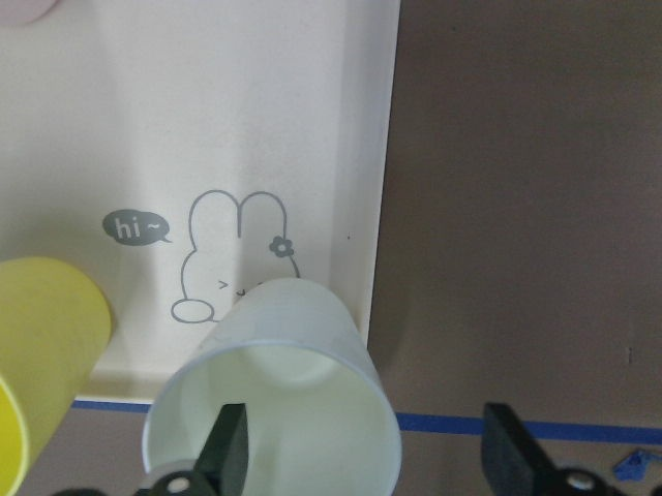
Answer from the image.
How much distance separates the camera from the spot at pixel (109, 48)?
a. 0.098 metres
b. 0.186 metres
b
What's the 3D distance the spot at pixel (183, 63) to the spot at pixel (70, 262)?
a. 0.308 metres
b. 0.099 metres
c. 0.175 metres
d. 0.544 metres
b
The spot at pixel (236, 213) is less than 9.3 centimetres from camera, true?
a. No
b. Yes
a
